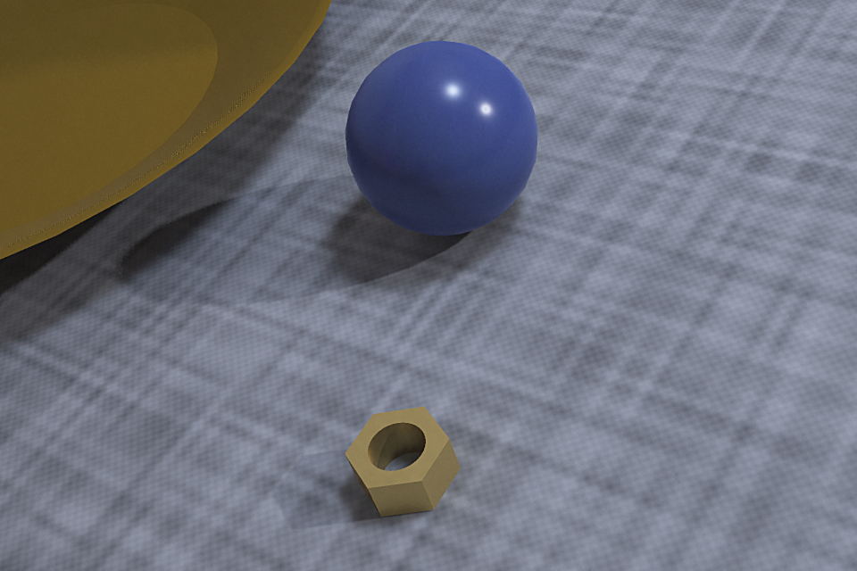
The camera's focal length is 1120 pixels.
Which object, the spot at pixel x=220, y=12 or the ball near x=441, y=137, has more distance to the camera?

the spot at pixel x=220, y=12

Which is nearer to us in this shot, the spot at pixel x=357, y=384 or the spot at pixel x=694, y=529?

the spot at pixel x=694, y=529

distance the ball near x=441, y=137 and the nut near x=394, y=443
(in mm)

58 mm

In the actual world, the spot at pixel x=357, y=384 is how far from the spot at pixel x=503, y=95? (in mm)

63 mm

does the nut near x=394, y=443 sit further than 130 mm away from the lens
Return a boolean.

true

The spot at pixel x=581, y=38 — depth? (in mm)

284 mm

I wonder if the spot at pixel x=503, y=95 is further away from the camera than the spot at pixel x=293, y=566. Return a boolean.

true

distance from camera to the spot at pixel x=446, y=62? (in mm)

217 mm

